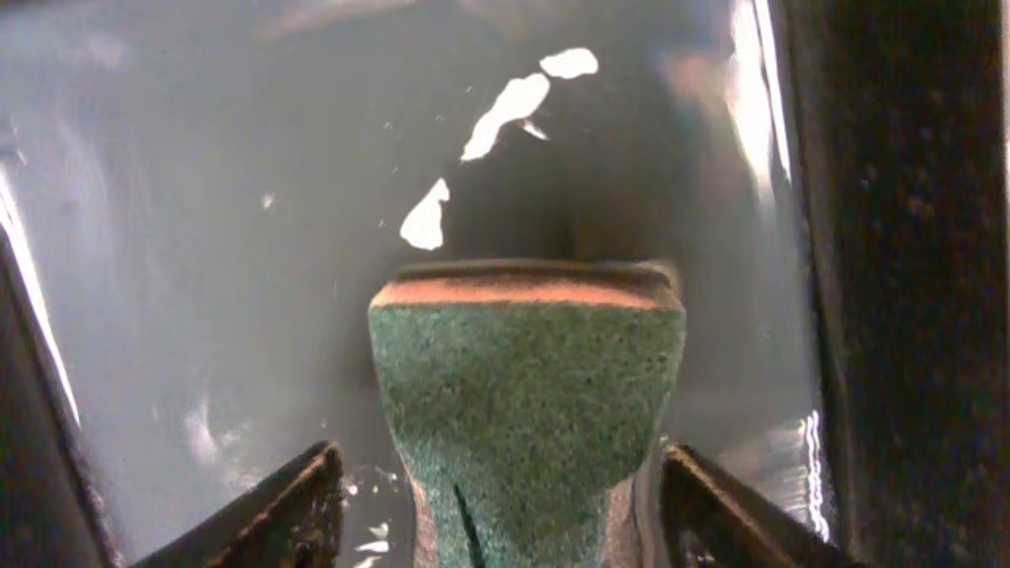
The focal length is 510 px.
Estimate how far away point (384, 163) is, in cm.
10.6
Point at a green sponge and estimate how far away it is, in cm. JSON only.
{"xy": [527, 347], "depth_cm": 8.1}
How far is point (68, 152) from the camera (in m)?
0.107
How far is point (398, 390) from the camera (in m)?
0.085
